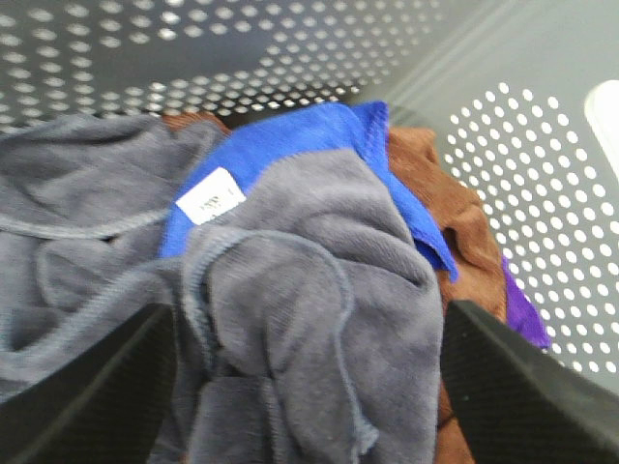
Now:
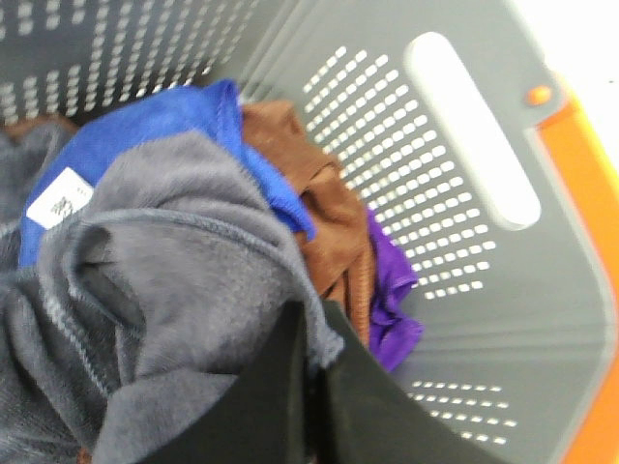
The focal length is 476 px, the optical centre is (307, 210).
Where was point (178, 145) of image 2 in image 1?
[331, 160]
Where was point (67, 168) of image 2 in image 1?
[220, 168]
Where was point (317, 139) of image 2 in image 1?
[455, 174]
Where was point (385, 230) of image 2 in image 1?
[517, 283]
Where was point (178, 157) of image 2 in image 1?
[330, 172]
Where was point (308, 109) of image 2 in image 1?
[450, 141]
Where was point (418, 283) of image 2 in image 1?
[550, 349]
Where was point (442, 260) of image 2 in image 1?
[586, 330]
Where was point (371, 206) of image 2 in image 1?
[506, 254]
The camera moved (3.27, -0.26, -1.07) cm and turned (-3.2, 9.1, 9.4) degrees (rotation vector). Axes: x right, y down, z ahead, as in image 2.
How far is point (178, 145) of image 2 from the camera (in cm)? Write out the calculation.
Same point in image 1: (331, 160)
Lens distortion: small
Without the rotation = (331, 160) rotated by (3.2, -9.1, -9.4) degrees = (245, 136)
Disparity in x = 245 - 178 = 67 px
Pixels from centre = 245 - 307 = -62 px
Depth = (focal length * move right - pixels from centre * move ahead) / disparity = (476 * 3.27 - (-62) * (-1.07)) / 67 = (1556.52 - 66.34) / 67 = 1490.18 / 67 = 22.2 cm
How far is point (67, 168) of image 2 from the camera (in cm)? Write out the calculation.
Same point in image 1: (220, 168)
Lens distortion: small
Without the rotation = (220, 168) rotated by (3.2, -9.1, -9.4) degrees = (130, 161)
Disparity in x = 130 - 67 = 63 px
Pixels from centre = 130 - 307 = -177 px
Depth = (focal length * move right - pixels from centre * move ahead) / disparity = (476 * 3.27 - (-177) * (-1.07)) / 63 = (1556.52 - 189.39) / 63 = 1367.13 / 63 = 21.7 cm
